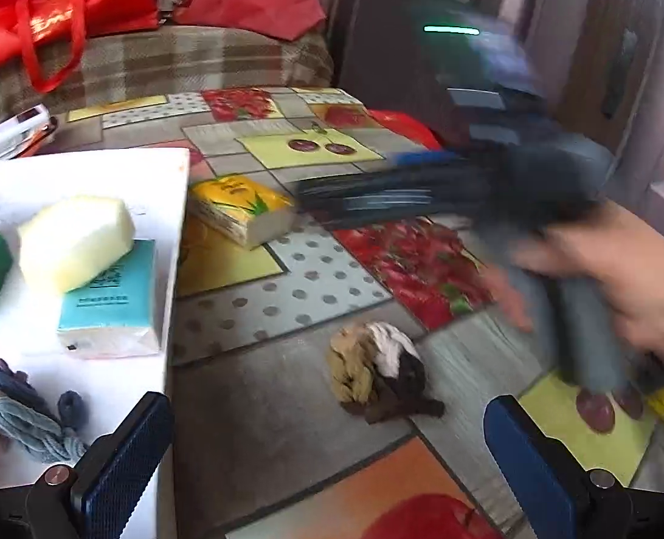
### Which of point (553, 391) and point (543, 74) is the camera farther from? Answer in JSON.
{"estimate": "point (543, 74)"}

### Estimate how far from the lens point (387, 410) is. (in millimetres) Answer in JSON.
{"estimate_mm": 170}

### How far does point (211, 186) lie from the point of view of this shot, in millimetres? Answer in JSON.
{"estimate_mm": 266}

### how far away is point (199, 133) from the camera in this shot
(in millimetres) Answer in JSON.
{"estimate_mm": 425}

### Give me the range from the camera to point (425, 532). (in millimetres) Answer in JSON.
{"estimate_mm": 126}

